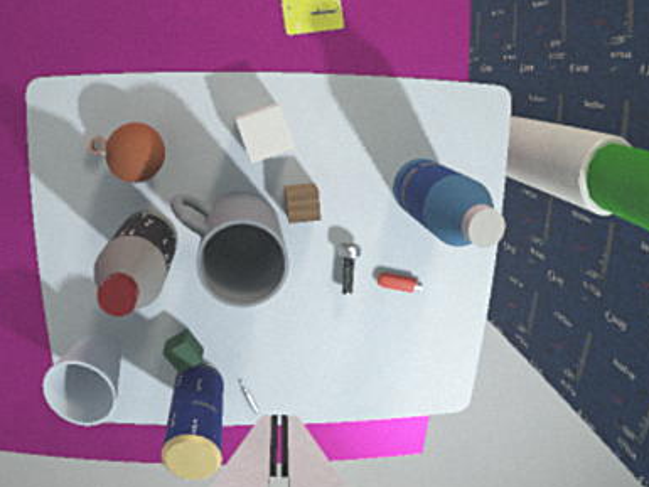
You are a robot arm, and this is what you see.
Question: When you look at this picture and think about how far things are from the camera, which would you say is nearer, the point at (x=120, y=135) or the mug at pixel (x=236, y=248)?
Answer: point at (x=120, y=135)

Question: Depth-wise, which is further back, the bottle at pixel (x=135, y=263) or the point at (x=587, y=112)?
Answer: point at (x=587, y=112)

Question: Compute the depth of the block at pixel (x=265, y=132) in camera coordinates. Give it in inches.
Answer: 17.6

Question: From where this photo was taken, how far away is the point at (x=496, y=130)? Give it in inches.
Answer: 20.5

Question: Compute the depth of the can at pixel (x=194, y=423) in camera coordinates. Give it in inches.
Answer: 17.3

